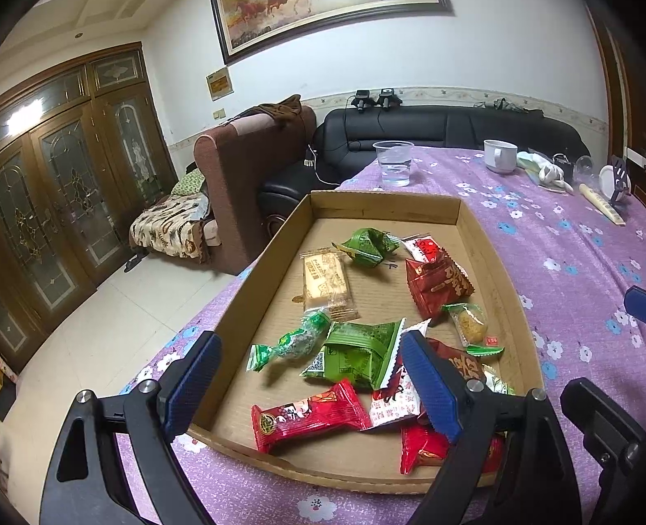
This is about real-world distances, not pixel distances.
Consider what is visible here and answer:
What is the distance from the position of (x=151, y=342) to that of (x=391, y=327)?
1583 mm

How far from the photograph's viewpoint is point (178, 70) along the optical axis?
1.840 m

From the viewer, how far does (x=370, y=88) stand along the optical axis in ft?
4.753

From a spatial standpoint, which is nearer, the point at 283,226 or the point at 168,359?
the point at 168,359

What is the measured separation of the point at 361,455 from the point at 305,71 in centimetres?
212.1

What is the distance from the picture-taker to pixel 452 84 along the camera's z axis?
1.186 meters

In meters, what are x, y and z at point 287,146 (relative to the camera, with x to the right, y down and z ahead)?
(-0.213, -0.716, 1.444)

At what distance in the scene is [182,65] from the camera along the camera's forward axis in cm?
178.2

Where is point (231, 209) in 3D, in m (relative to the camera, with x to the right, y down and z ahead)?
(-0.478, -0.281, 1.254)

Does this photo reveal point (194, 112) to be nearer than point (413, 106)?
No

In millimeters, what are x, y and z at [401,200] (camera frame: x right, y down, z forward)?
(99, -78, 303)

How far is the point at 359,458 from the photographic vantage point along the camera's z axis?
10.9cm

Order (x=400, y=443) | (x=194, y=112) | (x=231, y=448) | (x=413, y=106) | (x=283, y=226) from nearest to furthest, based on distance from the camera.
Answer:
(x=231, y=448) < (x=400, y=443) < (x=283, y=226) < (x=413, y=106) < (x=194, y=112)

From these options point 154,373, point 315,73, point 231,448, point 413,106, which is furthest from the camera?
point 315,73

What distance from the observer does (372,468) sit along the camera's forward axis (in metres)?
0.103

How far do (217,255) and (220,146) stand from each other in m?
0.745

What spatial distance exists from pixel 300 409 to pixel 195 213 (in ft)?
5.515

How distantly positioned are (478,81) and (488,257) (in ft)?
5.570

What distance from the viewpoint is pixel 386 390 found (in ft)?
0.409

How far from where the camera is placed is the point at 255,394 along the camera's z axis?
15.3 cm

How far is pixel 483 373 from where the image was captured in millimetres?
116

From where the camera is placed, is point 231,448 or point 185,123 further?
point 185,123

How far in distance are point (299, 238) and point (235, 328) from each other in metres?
0.146
